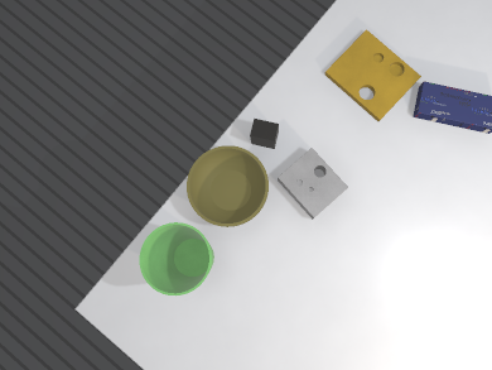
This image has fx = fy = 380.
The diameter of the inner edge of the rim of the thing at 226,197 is 11.1 cm.
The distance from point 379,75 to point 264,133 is 21.2 cm.
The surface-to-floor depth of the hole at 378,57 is 0.6 cm.
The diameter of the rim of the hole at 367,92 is 2.5 cm.
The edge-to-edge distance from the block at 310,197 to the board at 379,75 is 11.0 cm.
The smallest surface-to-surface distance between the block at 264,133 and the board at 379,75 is 12.2 cm.
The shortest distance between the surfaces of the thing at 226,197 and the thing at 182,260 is 2.1 cm.
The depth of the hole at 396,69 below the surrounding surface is 0.8 cm.
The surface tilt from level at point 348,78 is 0°.
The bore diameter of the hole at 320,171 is 1.9 cm.
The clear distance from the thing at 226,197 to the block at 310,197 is 1.7 cm.
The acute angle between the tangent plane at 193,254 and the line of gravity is 90°.
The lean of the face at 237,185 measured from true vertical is 90°.
